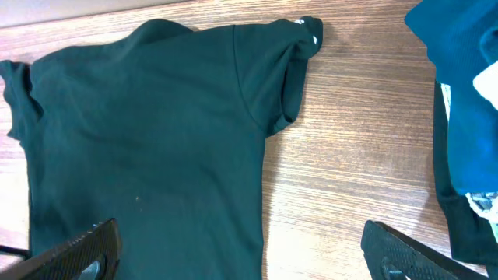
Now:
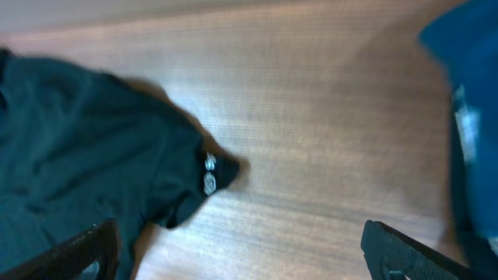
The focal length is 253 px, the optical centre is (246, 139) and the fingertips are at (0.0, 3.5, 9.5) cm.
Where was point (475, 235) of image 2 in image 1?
[455, 198]
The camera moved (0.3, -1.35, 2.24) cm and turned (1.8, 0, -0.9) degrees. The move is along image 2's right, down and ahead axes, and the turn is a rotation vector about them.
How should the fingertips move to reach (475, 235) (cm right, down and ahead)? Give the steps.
Match in image 1: (455, 198)
Lens distortion: small
With the camera's turn undone = (455, 198) rotated by (-1.8, 0, 0.9) degrees = (456, 210)
Parallax in y = 210 - 235 = -25 px
Pixels from centre = 210 - 139 = 71 px
Depth = (focal length * move down - pixels from centre * move ahead) / parallax = (253 * (-1.35) - 71 * 2.24) / (-25) = (-341.55 - 159.04) / (-25) = -500.59 / (-25) = 20.0 cm
Right of the camera = (x - centre x) * depth / focal length = (475 - 246) * 20.0 / 253 = 18.1 cm
Down from the camera = (y - centre y) * depth / focal length = (235 - 139) * 20.0 / 253 = 7.6 cm
Offset = (right, down, depth) - fingertips = (18.1, 7.6, 20.0) - (0.0, 3.5, 9.5) = (18.1, 4.1, 10.5) cm
Between the fingers? no
